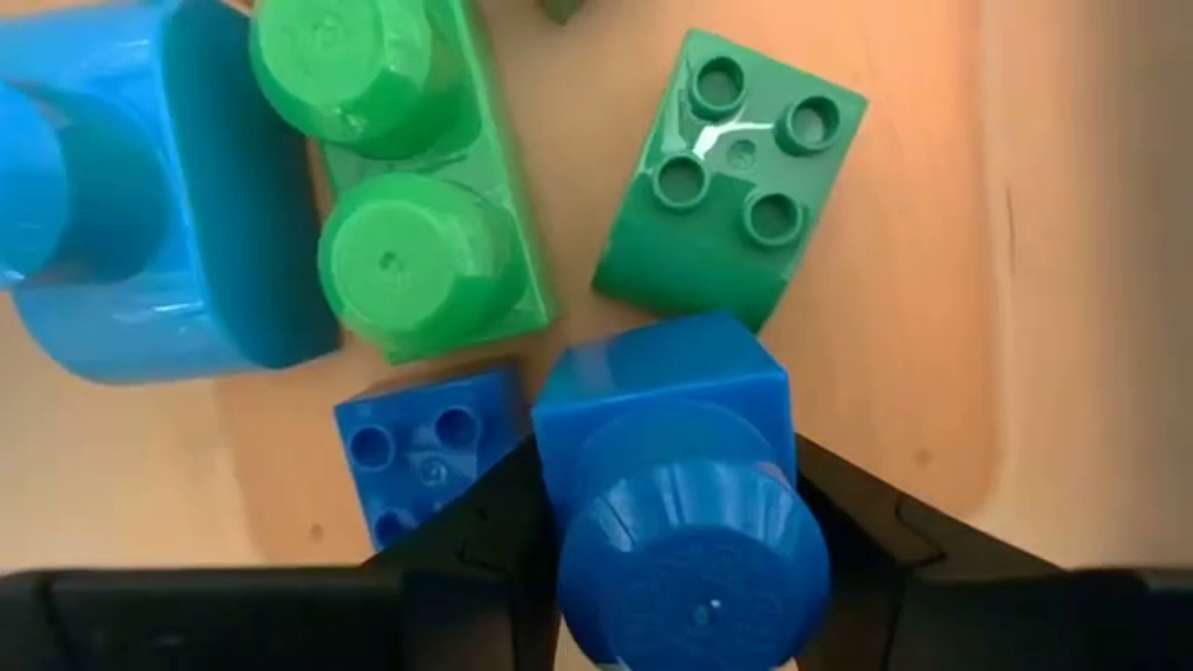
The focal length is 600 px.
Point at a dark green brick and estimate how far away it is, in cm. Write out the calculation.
Location: (733, 183)
Endpoints: (675, 314), (780, 62)
Size in the image = sqrt((780 - 675)**2 + (314 - 62)**2) = 273 px
True size ~ 4.5 cm
Distance from the camera = focal length * true size / size in the image = 600 * 4.5 / 273 = 9.9 cm
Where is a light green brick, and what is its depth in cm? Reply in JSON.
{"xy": [397, 187], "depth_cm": 8.4}
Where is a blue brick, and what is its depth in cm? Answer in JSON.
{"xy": [681, 491], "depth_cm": 6.1}
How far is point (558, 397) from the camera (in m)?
0.078
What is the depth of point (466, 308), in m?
0.089
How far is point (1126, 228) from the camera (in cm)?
11.7
